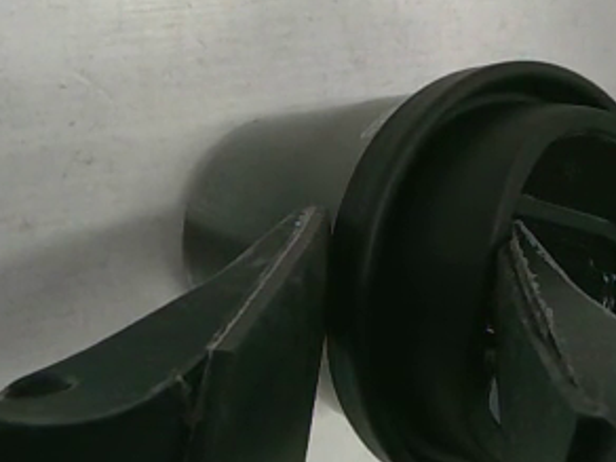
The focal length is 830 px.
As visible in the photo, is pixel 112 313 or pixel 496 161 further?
pixel 112 313

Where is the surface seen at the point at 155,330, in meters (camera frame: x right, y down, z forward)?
(-0.016, 0.011, 0.097)

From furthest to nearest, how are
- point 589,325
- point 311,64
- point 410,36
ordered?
point 410,36 > point 311,64 > point 589,325

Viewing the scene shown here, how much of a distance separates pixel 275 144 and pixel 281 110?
0.091 ft

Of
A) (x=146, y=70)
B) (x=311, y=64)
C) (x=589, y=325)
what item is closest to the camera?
(x=589, y=325)

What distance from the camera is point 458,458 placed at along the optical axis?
0.484ft

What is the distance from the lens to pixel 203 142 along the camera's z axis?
0.726 ft

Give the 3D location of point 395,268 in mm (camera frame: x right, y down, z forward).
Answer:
(15, 6, 142)

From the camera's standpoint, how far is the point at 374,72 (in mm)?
251

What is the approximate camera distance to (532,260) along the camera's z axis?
11.6 cm

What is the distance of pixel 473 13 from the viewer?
0.275m

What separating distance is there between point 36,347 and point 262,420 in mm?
118

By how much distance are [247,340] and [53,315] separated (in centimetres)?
12.3

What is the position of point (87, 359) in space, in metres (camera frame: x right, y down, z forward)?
(-0.022, 0.013, 0.089)

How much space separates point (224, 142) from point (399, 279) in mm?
96

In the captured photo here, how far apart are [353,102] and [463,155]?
109 mm

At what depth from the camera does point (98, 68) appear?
0.202 m

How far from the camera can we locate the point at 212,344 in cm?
9.1

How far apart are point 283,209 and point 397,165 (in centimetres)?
4.2

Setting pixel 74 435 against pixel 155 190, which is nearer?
pixel 74 435

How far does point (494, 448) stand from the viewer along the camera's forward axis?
0.140 metres

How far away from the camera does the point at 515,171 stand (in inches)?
5.27
